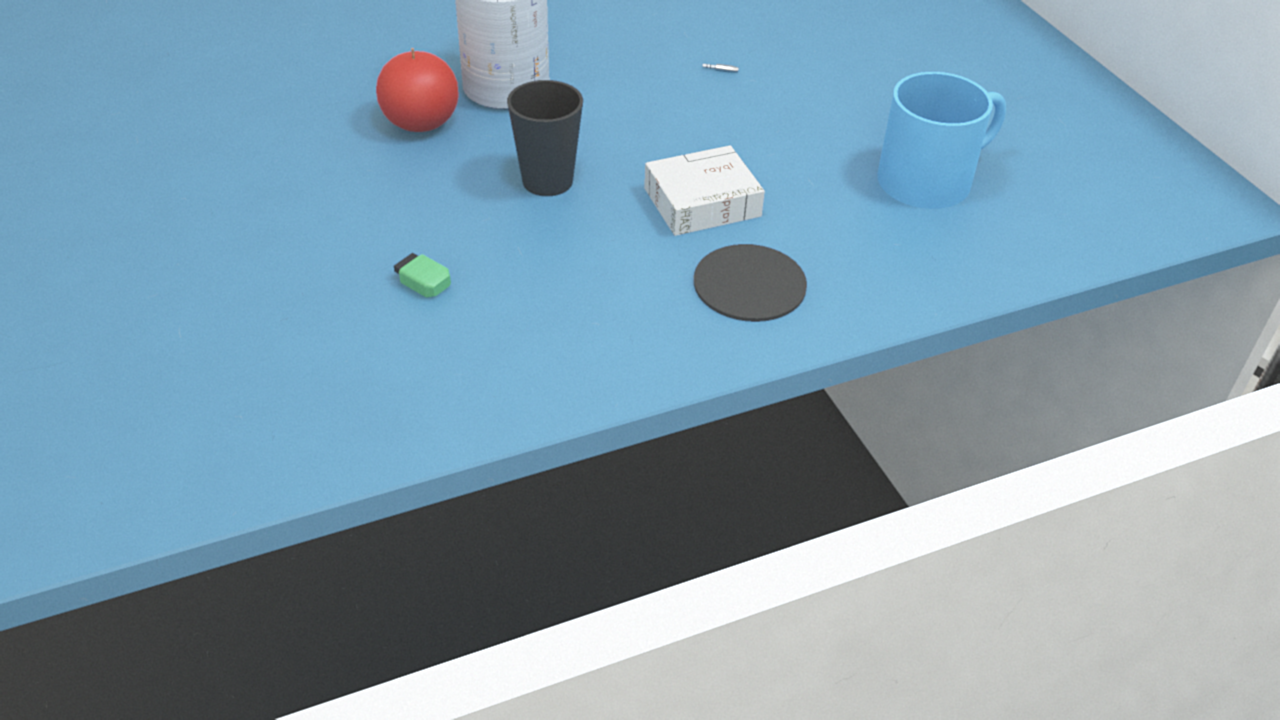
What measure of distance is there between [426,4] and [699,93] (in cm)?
33.4

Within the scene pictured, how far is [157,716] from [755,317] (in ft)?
3.649

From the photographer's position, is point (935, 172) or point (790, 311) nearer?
point (790, 311)

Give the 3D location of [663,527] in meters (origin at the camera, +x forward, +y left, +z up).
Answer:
(1.888, -0.036, -0.258)

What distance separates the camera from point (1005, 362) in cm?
158.3

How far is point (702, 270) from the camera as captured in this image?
3.347 feet

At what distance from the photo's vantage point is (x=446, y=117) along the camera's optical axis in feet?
3.740

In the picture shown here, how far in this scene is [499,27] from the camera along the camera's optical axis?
44.12 inches

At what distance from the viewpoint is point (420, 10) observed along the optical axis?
4.336 ft

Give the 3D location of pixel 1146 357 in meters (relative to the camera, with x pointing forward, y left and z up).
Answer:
(1.331, -0.549, 0.003)

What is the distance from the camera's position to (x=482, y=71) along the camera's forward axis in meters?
1.157

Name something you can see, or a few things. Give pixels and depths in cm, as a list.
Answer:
- box [703,190]: 105.7 cm
- plug [423,275]: 98.8 cm

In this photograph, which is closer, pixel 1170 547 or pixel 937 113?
pixel 1170 547

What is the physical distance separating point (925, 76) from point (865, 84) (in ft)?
0.497

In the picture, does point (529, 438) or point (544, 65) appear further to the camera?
point (544, 65)

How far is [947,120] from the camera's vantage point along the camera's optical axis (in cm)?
112.1

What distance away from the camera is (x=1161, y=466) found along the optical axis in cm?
46.7

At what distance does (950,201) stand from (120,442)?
2.334 ft
